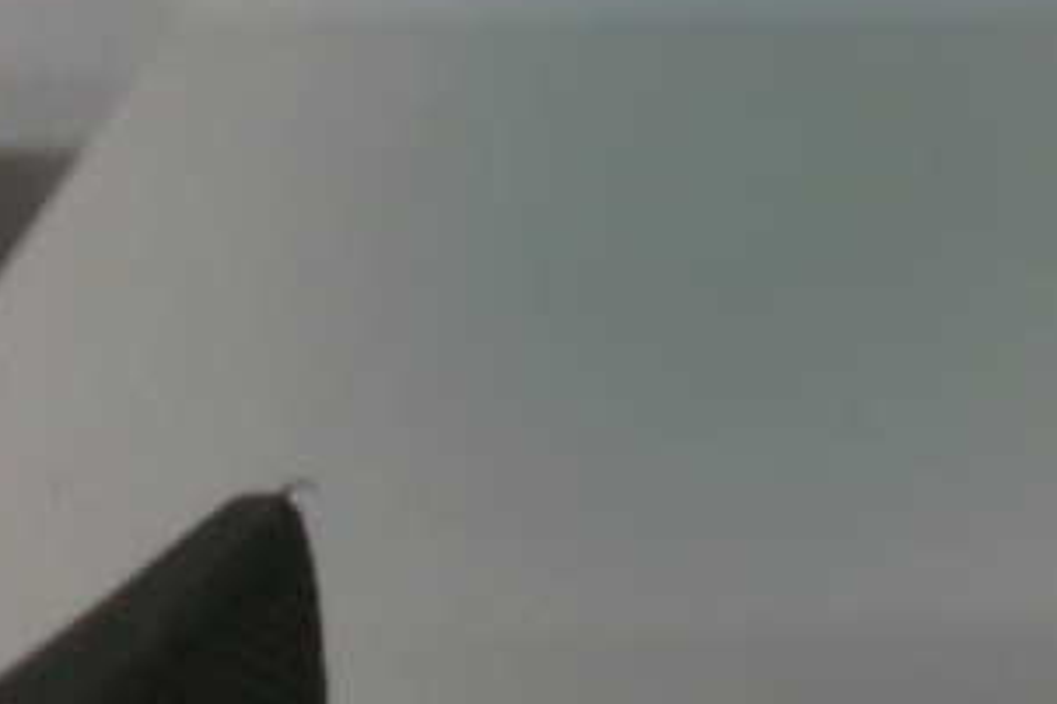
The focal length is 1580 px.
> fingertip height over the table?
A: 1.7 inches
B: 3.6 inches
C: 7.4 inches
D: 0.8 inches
C
